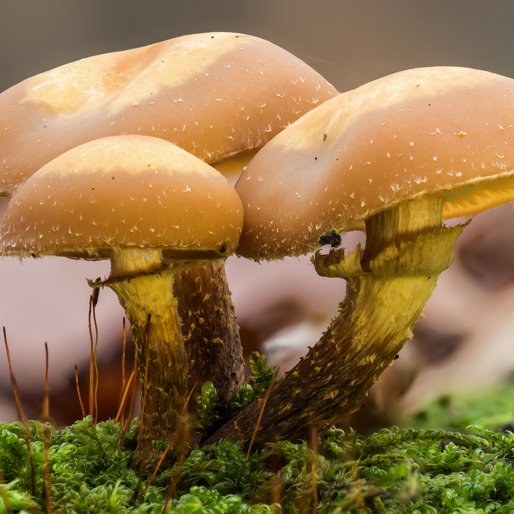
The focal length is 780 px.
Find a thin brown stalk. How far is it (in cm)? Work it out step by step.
Position in the image: (21, 413)
Edges: (3, 327), (33, 494)
Size in the image = sqrt((33 - 3)**2 + (494 - 327)**2) = 170 px
True size ~ 2.0 cm
Depth = focal length * true size / size in the image = 780 * 2.0 / 170 = 9.2 cm
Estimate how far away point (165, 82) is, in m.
0.106
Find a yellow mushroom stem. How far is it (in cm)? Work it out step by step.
Position in the image: (357, 322)
Edges: (260, 446), (440, 198)
Size in the image = sqrt((440 - 260)**2 + (446 - 198)**2) = 306 px
True size ~ 4.0 cm
Depth = focal length * true size / size in the image = 780 * 4.0 / 306 = 10.2 cm
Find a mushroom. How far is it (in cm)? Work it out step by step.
Position in the image: (400, 213)
Edges: (209, 439), (513, 80)
Size in the image = sqrt((513 - 209)**2 + (439 - 80)**2) = 470 px
True size ~ 5.5 cm
Depth = focal length * true size / size in the image = 780 * 5.5 / 470 = 9.1 cm
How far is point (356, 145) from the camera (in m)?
0.087
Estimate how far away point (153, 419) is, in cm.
10.8
